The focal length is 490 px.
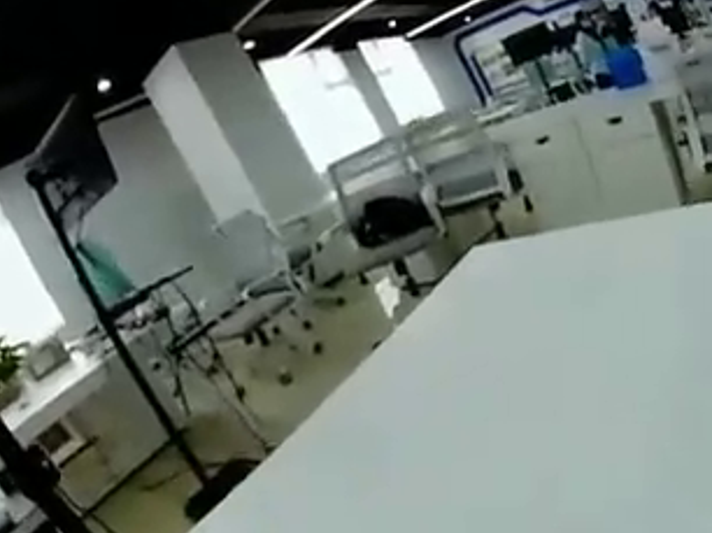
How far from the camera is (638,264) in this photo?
56.3 cm

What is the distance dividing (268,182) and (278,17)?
2100 mm

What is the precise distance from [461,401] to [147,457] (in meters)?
2.663

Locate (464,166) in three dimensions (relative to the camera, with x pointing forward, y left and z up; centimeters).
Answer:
(268.0, -60.5, 56.4)

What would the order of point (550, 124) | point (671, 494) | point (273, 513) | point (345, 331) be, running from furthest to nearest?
point (345, 331) → point (550, 124) → point (273, 513) → point (671, 494)

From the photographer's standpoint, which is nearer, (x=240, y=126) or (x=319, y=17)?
(x=240, y=126)

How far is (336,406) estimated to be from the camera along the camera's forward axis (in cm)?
57.3

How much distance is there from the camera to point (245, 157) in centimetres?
423.4

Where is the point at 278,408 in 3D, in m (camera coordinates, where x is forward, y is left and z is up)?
(2.556, 0.411, -0.758)

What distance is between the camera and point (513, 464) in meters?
0.351

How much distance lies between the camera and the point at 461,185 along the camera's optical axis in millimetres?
2717

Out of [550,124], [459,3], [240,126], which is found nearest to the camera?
[550,124]

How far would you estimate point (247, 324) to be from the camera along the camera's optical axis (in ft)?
9.071

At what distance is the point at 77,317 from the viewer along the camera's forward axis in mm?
4082

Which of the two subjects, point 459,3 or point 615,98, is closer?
point 615,98

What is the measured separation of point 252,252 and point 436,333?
2.731 m

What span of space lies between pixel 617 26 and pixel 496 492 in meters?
6.007

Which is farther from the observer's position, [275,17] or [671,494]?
[275,17]

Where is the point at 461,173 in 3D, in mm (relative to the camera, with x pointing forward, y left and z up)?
(2698, -594, 527)

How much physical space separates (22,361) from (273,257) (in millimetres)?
1714

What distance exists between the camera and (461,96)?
20.741 ft

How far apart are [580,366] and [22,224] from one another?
4.839 meters

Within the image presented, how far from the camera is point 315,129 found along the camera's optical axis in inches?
217.51
